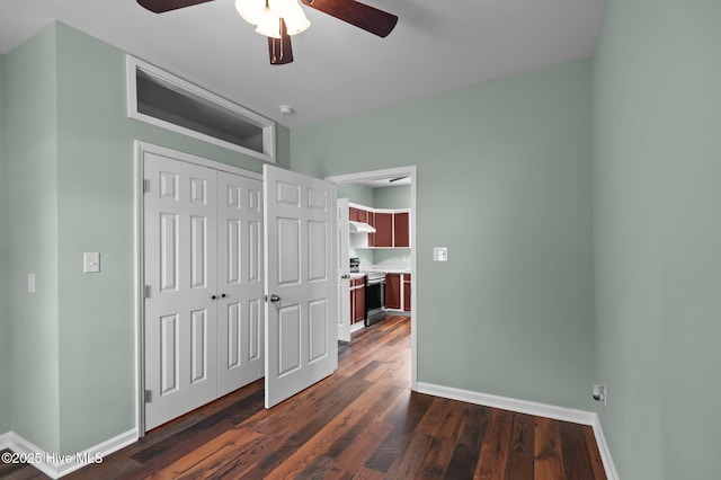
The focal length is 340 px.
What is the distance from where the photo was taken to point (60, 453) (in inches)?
78.5

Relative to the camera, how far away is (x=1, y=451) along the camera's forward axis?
7.41 ft

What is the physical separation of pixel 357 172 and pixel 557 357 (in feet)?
7.83

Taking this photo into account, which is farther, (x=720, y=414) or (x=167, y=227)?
(x=167, y=227)

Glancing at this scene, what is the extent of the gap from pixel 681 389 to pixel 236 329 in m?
3.04

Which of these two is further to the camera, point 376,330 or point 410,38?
point 376,330

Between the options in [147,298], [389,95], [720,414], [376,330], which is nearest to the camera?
[720,414]

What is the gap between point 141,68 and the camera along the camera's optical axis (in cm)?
243

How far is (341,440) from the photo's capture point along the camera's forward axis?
7.67 ft

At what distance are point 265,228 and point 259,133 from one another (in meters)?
1.68

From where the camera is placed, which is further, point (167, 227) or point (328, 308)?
point (328, 308)

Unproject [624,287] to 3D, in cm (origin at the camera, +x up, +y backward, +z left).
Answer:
(-23, -162, -127)

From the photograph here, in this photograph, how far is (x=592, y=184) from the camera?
8.16 ft

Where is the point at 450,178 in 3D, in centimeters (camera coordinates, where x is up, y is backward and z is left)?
(55, -301, -80)

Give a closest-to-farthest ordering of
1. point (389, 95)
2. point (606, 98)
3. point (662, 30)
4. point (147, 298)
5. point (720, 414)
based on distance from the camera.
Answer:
point (720, 414)
point (662, 30)
point (606, 98)
point (147, 298)
point (389, 95)

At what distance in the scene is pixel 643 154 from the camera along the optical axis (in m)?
1.30

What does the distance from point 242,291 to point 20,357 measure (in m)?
1.52

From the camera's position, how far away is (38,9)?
194cm

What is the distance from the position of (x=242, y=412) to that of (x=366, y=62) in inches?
115

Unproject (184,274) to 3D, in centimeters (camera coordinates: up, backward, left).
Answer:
(-27, -268, 140)

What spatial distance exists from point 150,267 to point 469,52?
9.15 feet

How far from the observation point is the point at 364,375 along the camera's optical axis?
3.50 m

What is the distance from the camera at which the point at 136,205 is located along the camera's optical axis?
2.38m
